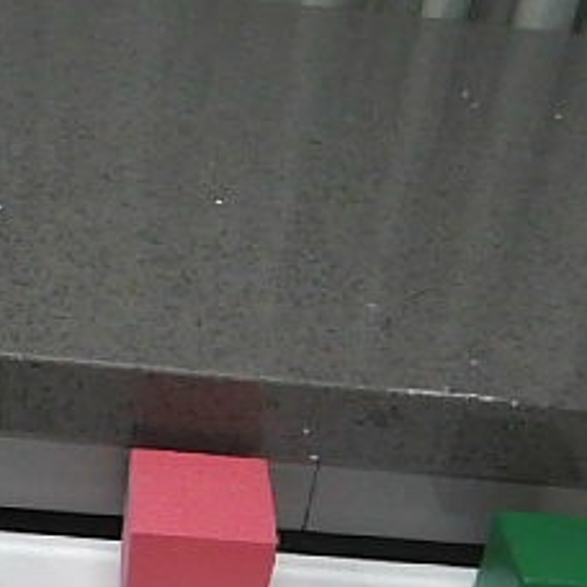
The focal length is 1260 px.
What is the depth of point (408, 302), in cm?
61.0
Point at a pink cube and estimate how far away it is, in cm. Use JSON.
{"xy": [196, 570], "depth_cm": 50.7}
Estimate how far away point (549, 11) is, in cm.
108.1
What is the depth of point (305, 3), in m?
1.06
